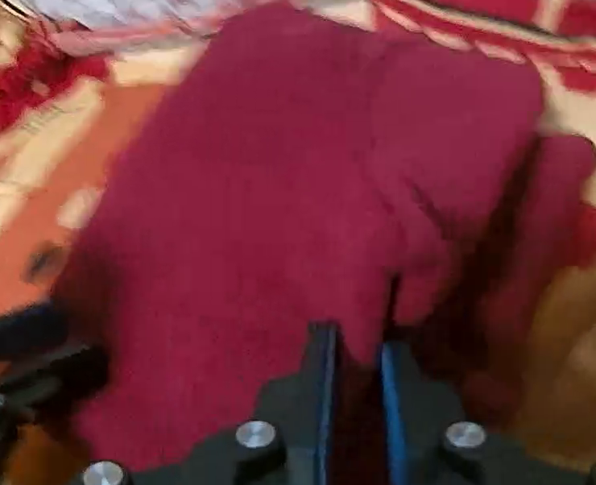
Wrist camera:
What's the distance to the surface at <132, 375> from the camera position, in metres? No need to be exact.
approximately 0.17 metres
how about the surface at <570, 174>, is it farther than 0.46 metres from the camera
no
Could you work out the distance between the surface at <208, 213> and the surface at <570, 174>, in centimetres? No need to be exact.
approximately 16 centimetres
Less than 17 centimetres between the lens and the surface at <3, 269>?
no
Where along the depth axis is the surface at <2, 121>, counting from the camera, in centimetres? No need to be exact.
approximately 49 centimetres
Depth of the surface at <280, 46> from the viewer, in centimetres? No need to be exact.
approximately 24 centimetres
